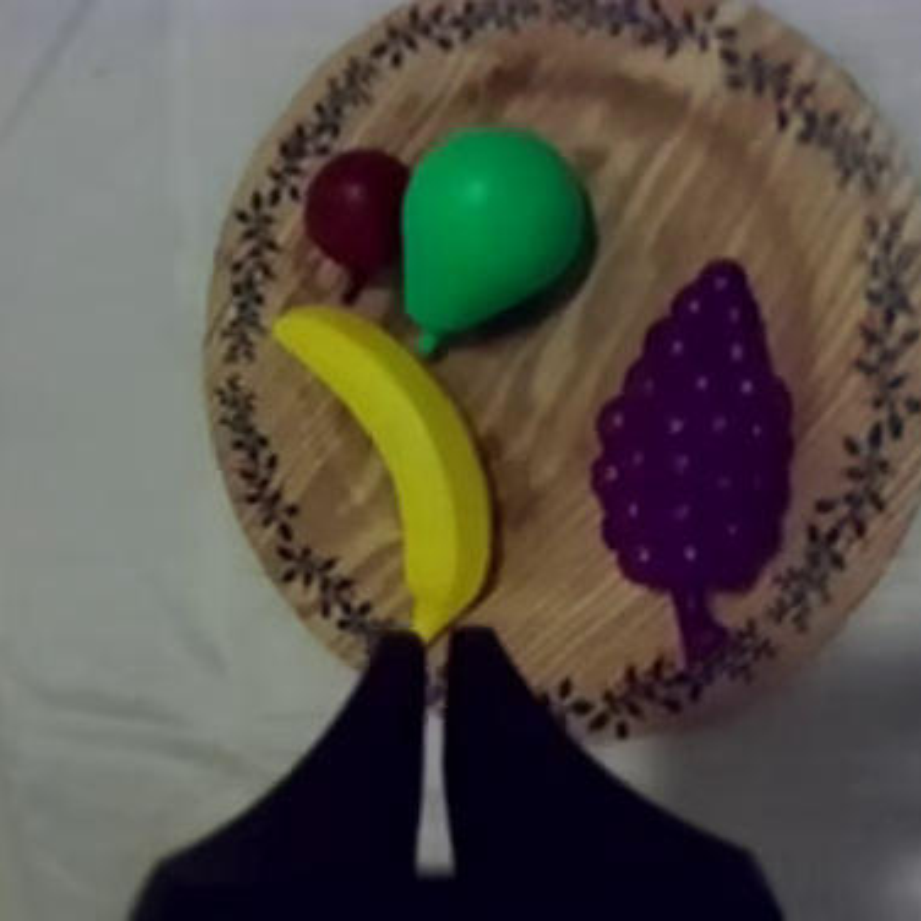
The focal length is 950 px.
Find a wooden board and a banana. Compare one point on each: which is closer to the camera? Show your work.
Wooden board: pixel (721, 133), depth ≈ 33.5 cm
Banana: pixel (388, 390), depth ≈ 37.3 cm
Compare the depths: 33.5 < 37.3
Answer: wooden board
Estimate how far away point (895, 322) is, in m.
0.303
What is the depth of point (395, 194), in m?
0.371
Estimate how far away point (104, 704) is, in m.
0.519
